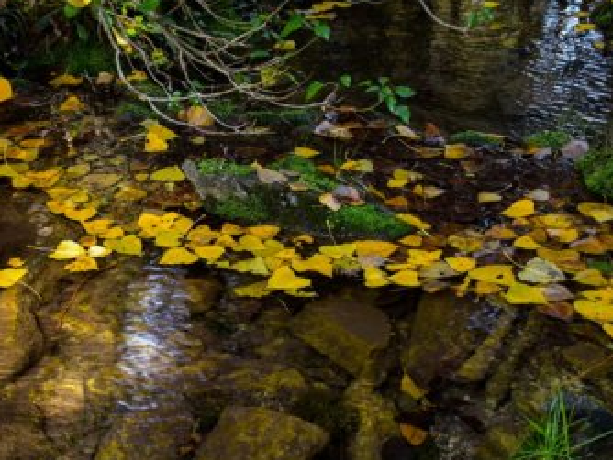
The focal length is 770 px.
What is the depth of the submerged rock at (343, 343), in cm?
257.0
